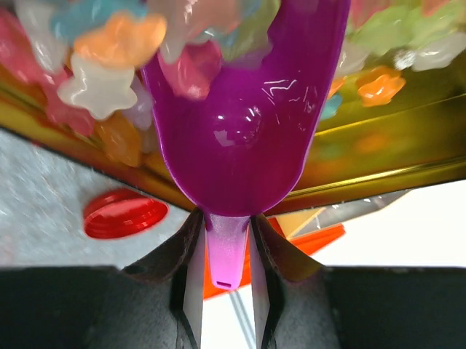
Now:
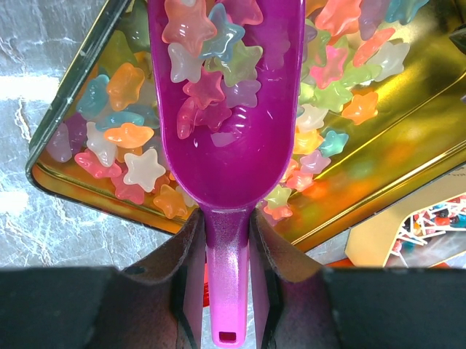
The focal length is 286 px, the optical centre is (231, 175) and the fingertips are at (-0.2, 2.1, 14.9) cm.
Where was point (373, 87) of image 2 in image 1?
[405, 73]
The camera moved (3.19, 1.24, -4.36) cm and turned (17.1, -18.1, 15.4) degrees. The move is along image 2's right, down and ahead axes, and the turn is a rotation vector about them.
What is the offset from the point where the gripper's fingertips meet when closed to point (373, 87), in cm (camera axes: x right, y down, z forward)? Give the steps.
In image 1: (405, 73)
Lens distortion: small
Without the rotation = (405, 73) rotated by (-17.1, 18.1, -15.4) degrees = (504, 86)
Disparity in x = 504 - 373 = 131 px
Pixels from centre = 504 - 231 = 273 px
Depth = (focal length · move right - pixels from centre · move ahead) / disparity = (286 · 3.19 - 273 · (-4.36)) / 131 = (912.34 - (-1190.28)) / 131 = 2102.62 / 131 = 16.1 cm
Right of the camera ≈ 8.2 cm
Down from the camera ≈ -5.0 cm
From the fingertips = (right, down, depth) - fingertips = (8.2, -5.0, 16.1) - (-0.2, 2.1, 14.9) = (8.4, -7.1, 1.2) cm
Between the fingers? no
